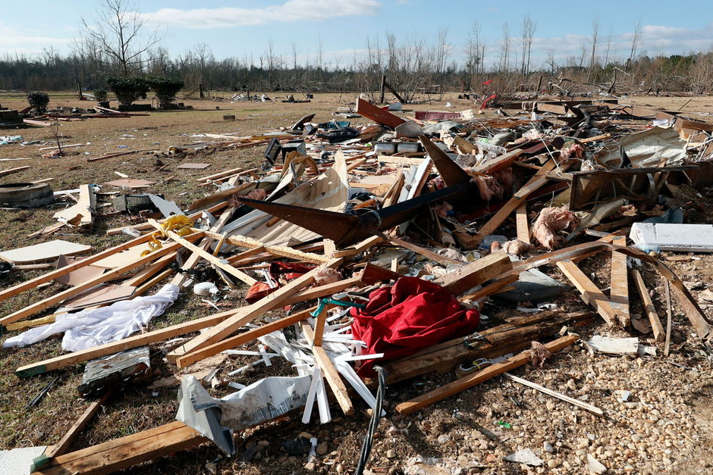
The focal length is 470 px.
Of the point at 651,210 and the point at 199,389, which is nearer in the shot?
the point at 199,389

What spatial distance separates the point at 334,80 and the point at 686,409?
2270 inches

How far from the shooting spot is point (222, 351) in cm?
367

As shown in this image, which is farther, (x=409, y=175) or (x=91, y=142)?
(x=91, y=142)

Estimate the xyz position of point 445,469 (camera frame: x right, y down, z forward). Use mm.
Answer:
(494, 1284, 2596)

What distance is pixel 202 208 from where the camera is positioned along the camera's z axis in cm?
737

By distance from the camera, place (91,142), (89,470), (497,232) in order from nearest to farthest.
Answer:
(89,470), (497,232), (91,142)

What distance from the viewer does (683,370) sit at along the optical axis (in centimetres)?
334

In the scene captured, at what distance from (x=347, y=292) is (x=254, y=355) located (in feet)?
3.33

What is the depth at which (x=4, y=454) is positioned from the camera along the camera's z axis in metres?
2.83

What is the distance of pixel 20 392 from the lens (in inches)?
135

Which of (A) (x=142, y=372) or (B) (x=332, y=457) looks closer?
(B) (x=332, y=457)

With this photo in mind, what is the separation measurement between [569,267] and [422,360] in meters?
2.18

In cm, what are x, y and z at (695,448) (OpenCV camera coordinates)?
(194, 121, 265)

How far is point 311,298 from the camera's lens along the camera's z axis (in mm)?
4156

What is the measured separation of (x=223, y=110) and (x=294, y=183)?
23.1 metres

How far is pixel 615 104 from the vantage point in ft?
67.7

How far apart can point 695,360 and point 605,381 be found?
0.81 meters

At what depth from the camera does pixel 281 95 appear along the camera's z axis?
44.3 metres

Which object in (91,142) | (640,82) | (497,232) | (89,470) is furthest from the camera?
(640,82)

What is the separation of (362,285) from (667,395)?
8.04ft

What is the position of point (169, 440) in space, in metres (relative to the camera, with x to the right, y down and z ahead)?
(-1.06, 1.15, 2.70)

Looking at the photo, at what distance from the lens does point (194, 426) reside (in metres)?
2.59
